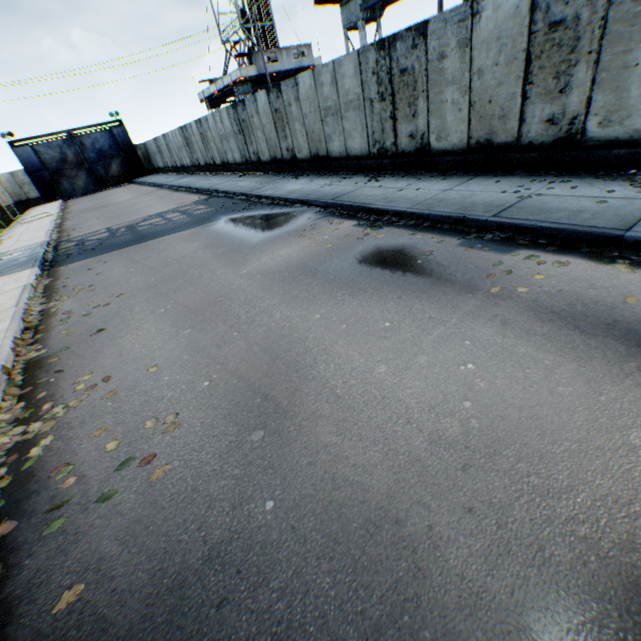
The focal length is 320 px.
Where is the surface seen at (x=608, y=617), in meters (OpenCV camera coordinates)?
(1.43, 1.48, 1.60)

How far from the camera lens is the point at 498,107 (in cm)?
733

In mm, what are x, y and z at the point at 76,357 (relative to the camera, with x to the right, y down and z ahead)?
(-3802, 570, 4996)

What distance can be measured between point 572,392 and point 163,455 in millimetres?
3668

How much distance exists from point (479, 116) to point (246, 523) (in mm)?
9441

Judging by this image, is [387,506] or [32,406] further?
[32,406]

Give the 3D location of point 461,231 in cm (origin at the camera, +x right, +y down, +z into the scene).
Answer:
(260, -164, 592)

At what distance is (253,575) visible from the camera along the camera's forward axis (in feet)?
6.76

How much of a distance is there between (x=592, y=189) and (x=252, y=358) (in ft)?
21.7

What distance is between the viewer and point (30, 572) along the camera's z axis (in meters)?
2.38

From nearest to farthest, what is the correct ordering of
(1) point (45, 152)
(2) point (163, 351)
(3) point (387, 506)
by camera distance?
1. (3) point (387, 506)
2. (2) point (163, 351)
3. (1) point (45, 152)

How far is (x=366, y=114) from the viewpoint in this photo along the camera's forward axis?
34.0ft

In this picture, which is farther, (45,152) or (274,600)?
(45,152)

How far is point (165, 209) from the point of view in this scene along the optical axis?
607 inches

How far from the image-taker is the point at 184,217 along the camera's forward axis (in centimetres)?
1271

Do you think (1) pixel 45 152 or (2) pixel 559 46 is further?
(1) pixel 45 152

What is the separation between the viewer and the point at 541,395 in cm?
272

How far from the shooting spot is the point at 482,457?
7.83 feet

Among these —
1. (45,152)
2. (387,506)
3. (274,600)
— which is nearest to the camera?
(274,600)

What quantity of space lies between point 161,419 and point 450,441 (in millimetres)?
2879

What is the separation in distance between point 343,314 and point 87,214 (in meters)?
23.0

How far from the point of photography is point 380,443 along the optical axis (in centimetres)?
266

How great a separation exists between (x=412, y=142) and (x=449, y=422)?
931cm
